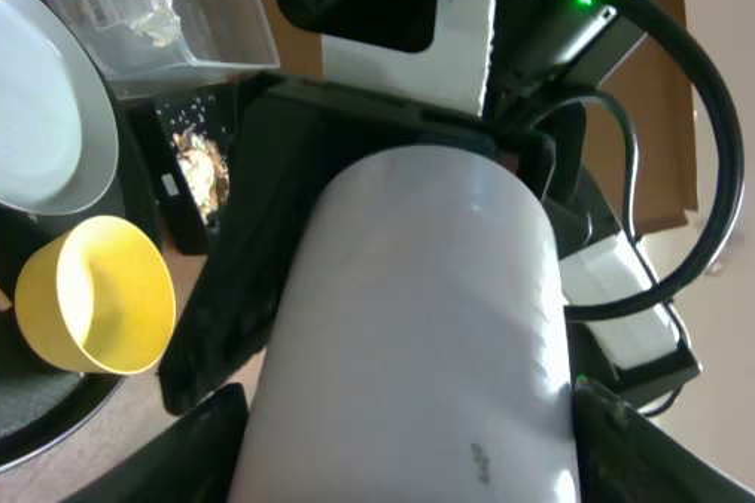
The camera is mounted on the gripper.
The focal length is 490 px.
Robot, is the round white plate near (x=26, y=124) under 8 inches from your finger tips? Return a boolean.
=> false
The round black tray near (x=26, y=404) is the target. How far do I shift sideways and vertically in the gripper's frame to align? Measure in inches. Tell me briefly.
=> It's 9.9 inches left and 6.5 inches down.
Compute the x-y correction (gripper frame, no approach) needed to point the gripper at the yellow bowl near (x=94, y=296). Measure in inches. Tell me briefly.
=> Move the gripper 10.1 inches left and 5.6 inches down.
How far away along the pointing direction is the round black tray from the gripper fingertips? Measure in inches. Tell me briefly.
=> That'd be 6.3 inches.
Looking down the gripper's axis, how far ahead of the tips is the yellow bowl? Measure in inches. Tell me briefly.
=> 10.0 inches more.
